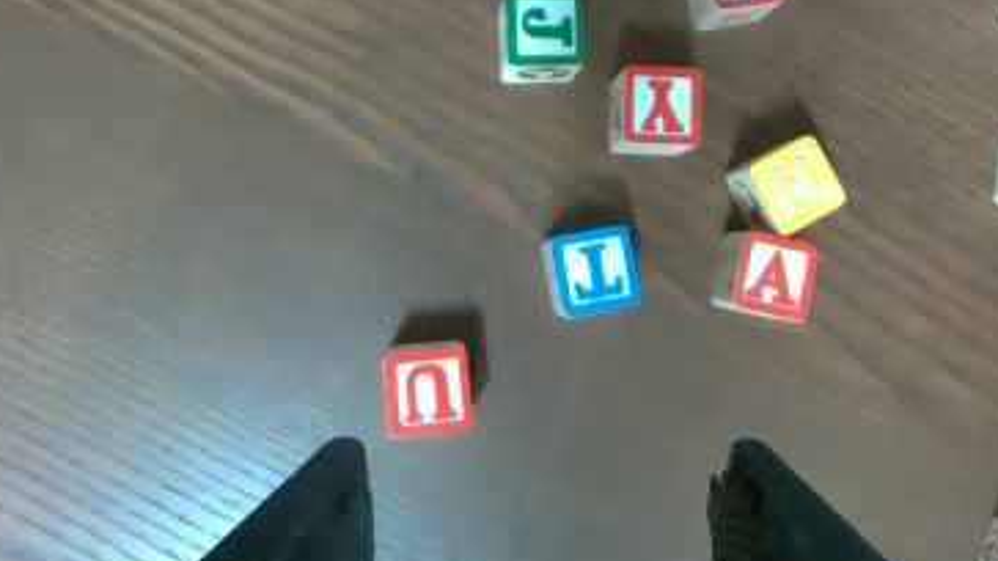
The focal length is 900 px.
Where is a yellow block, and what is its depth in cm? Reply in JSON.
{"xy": [795, 174], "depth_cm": 34.4}
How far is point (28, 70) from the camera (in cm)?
34.6
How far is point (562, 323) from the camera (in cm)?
35.9
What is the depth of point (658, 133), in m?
0.341
